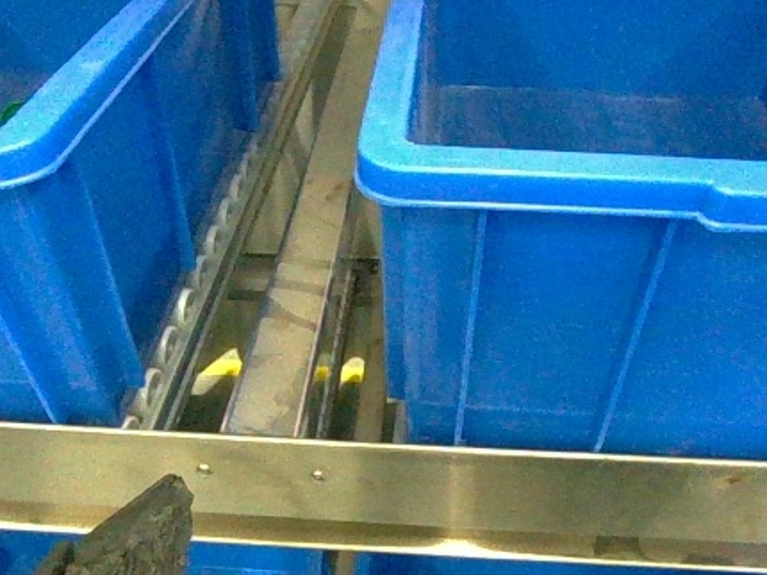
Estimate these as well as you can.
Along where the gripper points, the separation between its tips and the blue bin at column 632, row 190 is 0.143 meters.
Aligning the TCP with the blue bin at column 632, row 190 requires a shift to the right.
